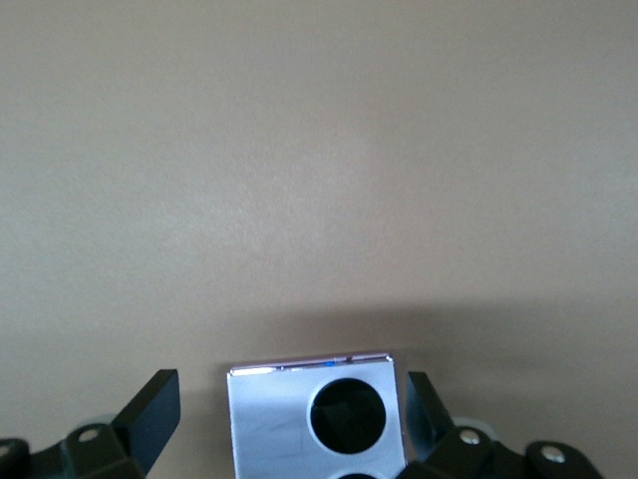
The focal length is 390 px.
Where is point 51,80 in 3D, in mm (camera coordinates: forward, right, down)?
(202, -143, -85)

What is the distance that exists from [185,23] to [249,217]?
0.357ft

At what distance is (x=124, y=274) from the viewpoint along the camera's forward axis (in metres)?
0.193

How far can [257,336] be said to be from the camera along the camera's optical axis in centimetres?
18.8

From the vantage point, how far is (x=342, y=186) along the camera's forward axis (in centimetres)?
19.1

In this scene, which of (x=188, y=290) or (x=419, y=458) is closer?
(x=419, y=458)

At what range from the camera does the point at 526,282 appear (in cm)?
18.4

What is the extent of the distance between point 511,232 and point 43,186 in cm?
23.8

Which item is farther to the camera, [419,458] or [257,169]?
[257,169]

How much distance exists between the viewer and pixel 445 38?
0.638ft

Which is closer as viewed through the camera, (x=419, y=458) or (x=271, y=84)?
(x=419, y=458)

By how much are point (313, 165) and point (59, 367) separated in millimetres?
162

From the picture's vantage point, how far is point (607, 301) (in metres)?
0.182

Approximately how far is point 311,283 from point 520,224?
0.106m

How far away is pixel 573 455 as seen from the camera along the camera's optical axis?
95mm

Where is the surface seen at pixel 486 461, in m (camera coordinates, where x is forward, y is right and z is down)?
(0.096, 0.042, 0.055)

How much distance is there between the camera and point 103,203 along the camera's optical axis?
0.196 m

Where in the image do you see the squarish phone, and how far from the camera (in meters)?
[313, 423], 0.170 meters
